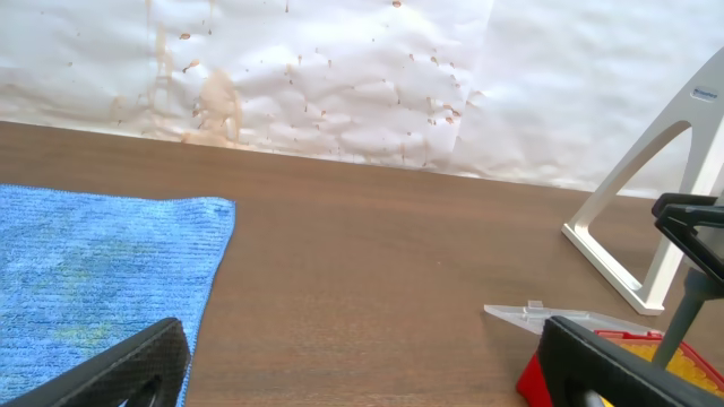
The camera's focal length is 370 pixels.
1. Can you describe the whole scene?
A brown tabletop stands in front of a stained white backdrop, with a blue cloth lying on the left. On the right are a white frame-like stand and a red and yellow container with a clear lid, partly hidden by a dark tool. Two dark gripper fingers reach in from the bottom edge.
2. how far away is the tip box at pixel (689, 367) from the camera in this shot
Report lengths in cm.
~27.0 centimeters
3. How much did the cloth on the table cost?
The photo can't show what the cloth cost, so I can't tell.
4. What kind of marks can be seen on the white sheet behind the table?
It has brownish splatters, drips and stains, mostly on its left and middle parts.
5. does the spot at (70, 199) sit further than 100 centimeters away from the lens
No
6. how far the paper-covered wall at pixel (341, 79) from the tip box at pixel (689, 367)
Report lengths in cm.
~52.3 centimeters
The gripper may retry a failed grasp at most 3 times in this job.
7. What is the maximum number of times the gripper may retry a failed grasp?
It may retry a failed grasp at most 3 times.
